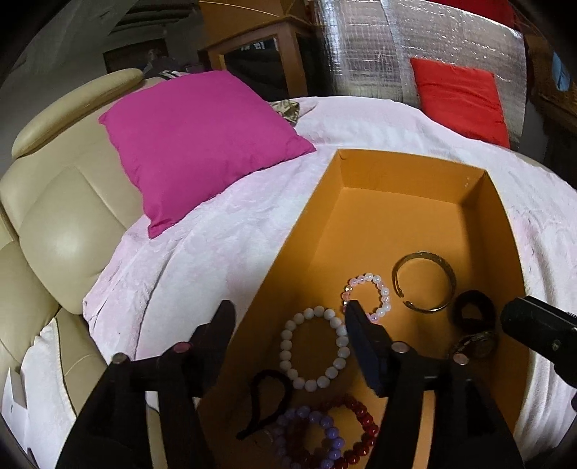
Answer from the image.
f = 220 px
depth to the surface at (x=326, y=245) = 23.6 cm.
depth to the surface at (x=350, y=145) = 47.7 cm.
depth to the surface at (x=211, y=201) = 37.4 cm.
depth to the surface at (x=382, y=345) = 7.6 cm.
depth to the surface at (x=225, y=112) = 38.2 cm.
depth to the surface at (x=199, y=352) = 7.2 cm.
